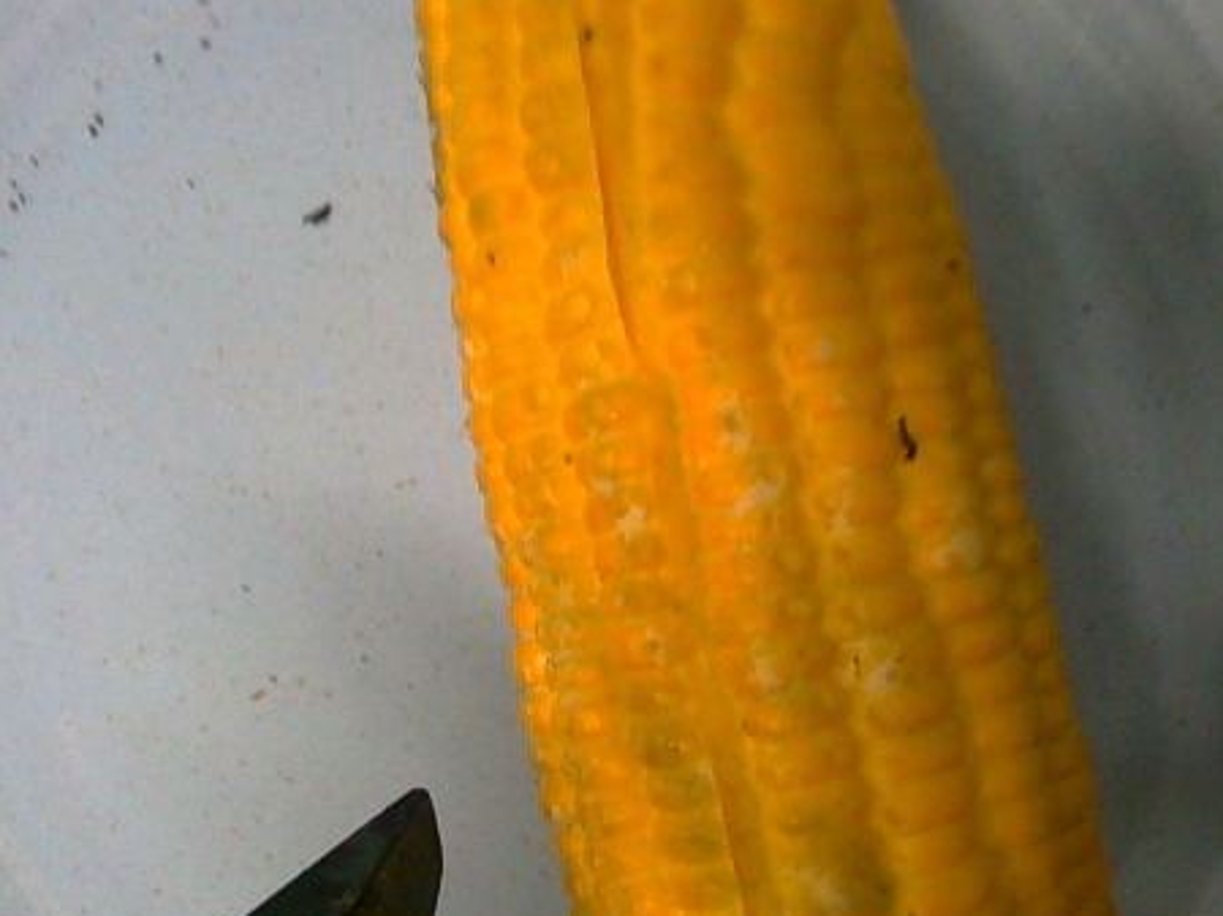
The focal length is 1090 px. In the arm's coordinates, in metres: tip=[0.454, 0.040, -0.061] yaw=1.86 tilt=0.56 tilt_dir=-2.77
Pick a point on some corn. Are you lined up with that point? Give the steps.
Corn: at (751, 536)
Where the gripper would land: (863, 818)
Error right in the image ≈ -0.009 m
Error up in the image ≈ 0.025 m
Image right, in the arm's axes = (cos(yaw), sin(yaw)) = (cos(1.86), sin(1.86)) = (-0.285, 0.958)
Image up, in the arm's axes = (-sin(yaw), cos(yaw)) = (-0.958, -0.285)
Move = error right × image right + error up × image up = -0.009 × (-0.285, 0.958) + 0.025 × (-0.958, -0.285) = (-0.021, -0.016) m
New position = tip + move = (0.454, 0.040) + (-0.021, -0.016) = (0.433, 0.024) m
Length of the move = √((-0.021)² + (-0.016)²) = 0.026 m
Lined up (within 0.02 m)? 0.026 ≥ 0.02, so no
